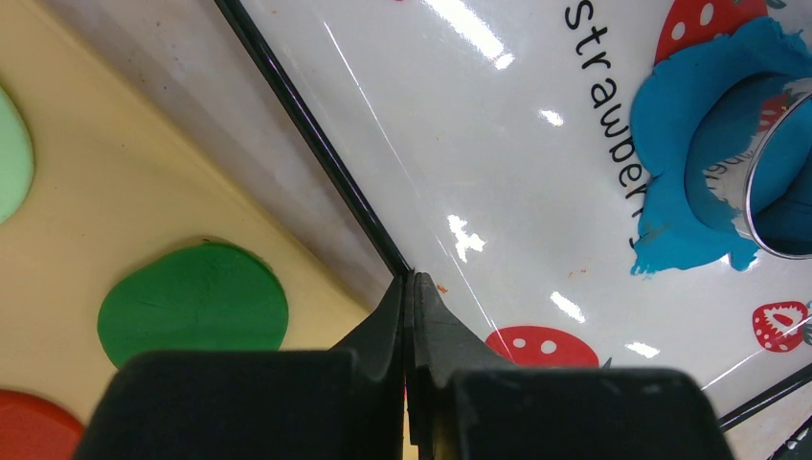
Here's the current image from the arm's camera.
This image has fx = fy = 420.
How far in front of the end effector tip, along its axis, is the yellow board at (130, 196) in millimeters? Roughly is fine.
13 mm
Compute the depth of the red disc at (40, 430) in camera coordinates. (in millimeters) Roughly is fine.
155 mm
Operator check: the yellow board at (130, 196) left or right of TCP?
Left
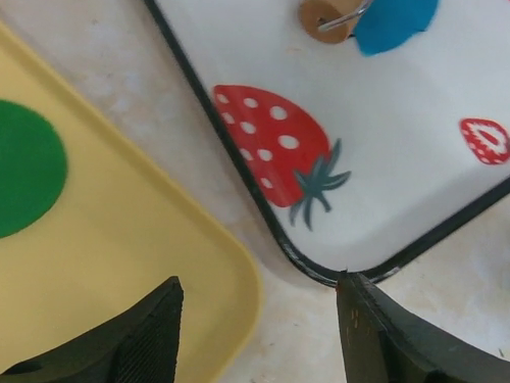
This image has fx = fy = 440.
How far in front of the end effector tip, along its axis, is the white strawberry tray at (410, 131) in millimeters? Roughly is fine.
130 mm
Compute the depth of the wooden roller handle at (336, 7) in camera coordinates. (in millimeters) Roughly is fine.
215 mm
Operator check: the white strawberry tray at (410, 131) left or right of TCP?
Right
